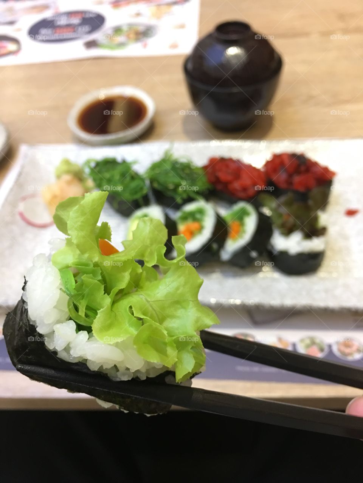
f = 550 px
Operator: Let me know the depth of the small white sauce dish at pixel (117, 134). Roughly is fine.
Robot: 0.54 meters
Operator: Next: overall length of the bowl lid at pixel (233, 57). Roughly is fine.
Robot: 0.08 meters
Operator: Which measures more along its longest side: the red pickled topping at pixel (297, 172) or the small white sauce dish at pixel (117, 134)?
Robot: the small white sauce dish
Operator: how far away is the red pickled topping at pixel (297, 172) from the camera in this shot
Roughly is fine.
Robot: 0.46 meters
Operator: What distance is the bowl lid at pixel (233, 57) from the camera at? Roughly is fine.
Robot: 0.47 meters
